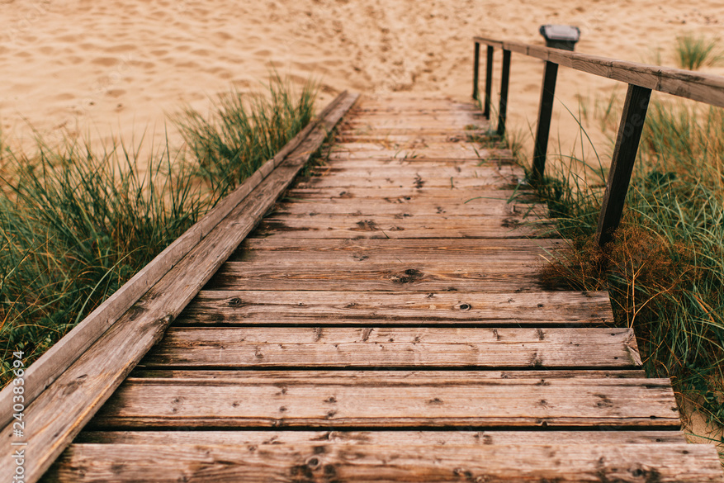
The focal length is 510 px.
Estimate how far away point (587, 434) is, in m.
0.944
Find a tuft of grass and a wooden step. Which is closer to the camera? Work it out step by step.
Tuft of grass: pixel (243, 131), depth ≈ 251.4 cm
Wooden step: pixel (388, 477), depth ≈ 84.1 cm
Compare the depths: 84.1 < 251.4
Closer: wooden step
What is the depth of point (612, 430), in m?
0.961
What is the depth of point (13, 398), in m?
0.906
